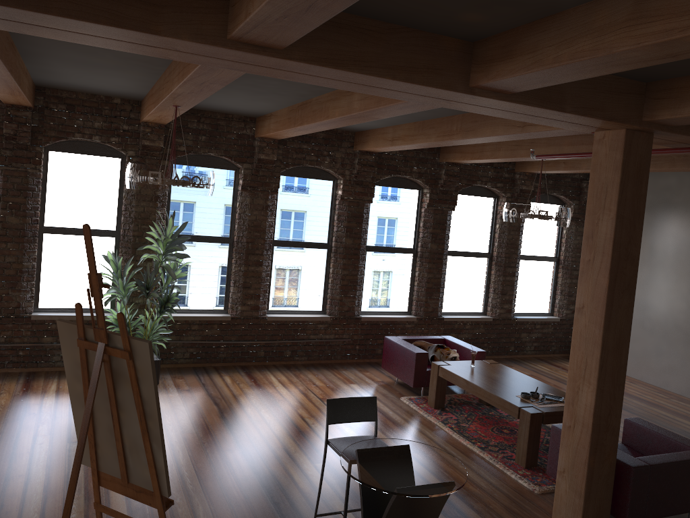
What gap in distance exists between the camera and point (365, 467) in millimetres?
3304

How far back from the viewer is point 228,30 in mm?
2951

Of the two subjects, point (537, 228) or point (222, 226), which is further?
point (537, 228)

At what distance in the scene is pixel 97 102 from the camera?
722 centimetres

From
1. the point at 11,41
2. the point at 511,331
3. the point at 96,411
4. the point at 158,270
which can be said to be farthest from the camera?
the point at 511,331

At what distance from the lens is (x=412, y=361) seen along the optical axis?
7.46 m

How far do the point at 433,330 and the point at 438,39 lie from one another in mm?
6628

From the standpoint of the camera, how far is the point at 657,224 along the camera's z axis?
9306mm

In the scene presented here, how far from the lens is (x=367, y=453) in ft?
11.5

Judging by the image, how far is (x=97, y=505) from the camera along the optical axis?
3.63 meters

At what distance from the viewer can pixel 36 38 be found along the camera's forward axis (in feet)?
14.8

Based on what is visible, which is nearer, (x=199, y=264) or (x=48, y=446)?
(x=48, y=446)

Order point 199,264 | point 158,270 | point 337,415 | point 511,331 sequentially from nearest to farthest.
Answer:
point 337,415 < point 158,270 < point 199,264 < point 511,331

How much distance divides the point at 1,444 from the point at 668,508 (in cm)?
554

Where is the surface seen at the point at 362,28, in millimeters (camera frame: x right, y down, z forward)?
(98, -1114, 3284)

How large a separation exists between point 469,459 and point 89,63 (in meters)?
5.10

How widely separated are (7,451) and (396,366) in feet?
14.7

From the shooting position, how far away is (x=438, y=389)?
711 centimetres

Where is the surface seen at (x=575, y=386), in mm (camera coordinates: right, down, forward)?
(1769, 1185, 4576)

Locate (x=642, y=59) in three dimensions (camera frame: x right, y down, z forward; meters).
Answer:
(1.33, -0.77, 2.66)

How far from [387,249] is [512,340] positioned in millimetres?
2838

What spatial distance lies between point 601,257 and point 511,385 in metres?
2.55

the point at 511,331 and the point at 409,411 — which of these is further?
the point at 511,331
